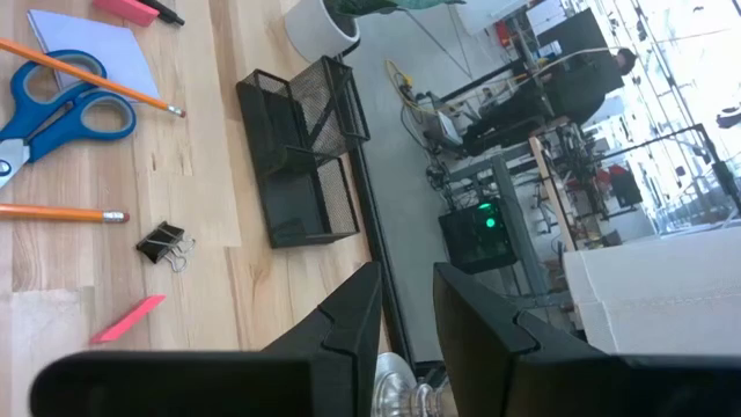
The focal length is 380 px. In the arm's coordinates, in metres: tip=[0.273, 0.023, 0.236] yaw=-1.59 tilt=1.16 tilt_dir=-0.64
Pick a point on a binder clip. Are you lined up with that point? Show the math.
Binder clip: pixel (166, 244)
Where the gripper would land if lowered straight down: (72, 345)
Error right in the image ≈ 0.037 m
Error up in the image ≈ 0.083 m
Image right, in the arm's axes = (cos(yaw), sin(yaw)) = (cos(-1.59), sin(-1.59)) = (-0.019, -1.000)
Image up, in the arm's axes = (-sin(yaw), cos(yaw)) = (1.000, -0.019)
Move = error right * image right + error up * image up = 0.037 * (-0.019, -1.000) + 0.083 * (1.000, -0.019) = (0.082, -0.039) m
Goal = tip + move = (0.273, 0.023) + (0.082, -0.039) = (0.355, -0.016) m
Length of the move = sqrt(0.082^2 + (-0.039)^2) = 0.091 m
Lined up (within 0.02 m)? 0.091 >= 0.02, so no
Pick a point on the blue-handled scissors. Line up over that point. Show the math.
Blue-handled scissors: pixel (24, 148)
Where the gripper would land if lowered straight down: (72, 345)
Error right in the image ≈ -0.068 m
Error up in the image ≈ 0.119 m
Image right, in the arm's axes = (cos(yaw), sin(yaw)) = (cos(-1.59), sin(-1.59)) = (-0.019, -1.000)
Image up, in the arm's axes = (-sin(yaw), cos(yaw)) = (1.000, -0.019)
Move = error right * image right + error up * image up = -0.068 * (-0.019, -1.000) + 0.119 * (1.000, -0.019) = (0.120, 0.066) m
Goal = tip + move = (0.273, 0.023) + (0.120, 0.066) = (0.393, 0.089) m
Length of the move = sqrt(0.120^2 + 0.066^2) = 0.137 m
Lined up before moving (within 0.02 m)? 0.137 >= 0.02, so no
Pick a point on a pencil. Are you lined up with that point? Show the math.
Pencil: pixel (81, 74)
Where the gripper would land if lowered straight down: (72, 345)
Error right in the image ≈ -0.061 m (measured parallel to the ground, though from here the point appears right of the landing spot)
Error up in the image ≈ 0.189 m
Image right, in the arm's axes = (cos(yaw), sin(yaw)) = (cos(-1.59), sin(-1.59)) = (-0.019, -1.000)
Image up, in the arm's axes = (-sin(yaw), cos(yaw)) = (1.000, -0.019)
Move = error right * image right + error up * image up = -0.061 * (-0.019, -1.000) + 0.189 * (1.000, -0.019) = (0.190, 0.057) m
Goal = tip + move = (0.273, 0.023) + (0.190, 0.057) = (0.463, 0.080) m
Length of the move = sqrt(0.190^2 + 0.057^2) = 0.198 m
Lined up (within 0.02 m)? 0.198 >= 0.02, so no
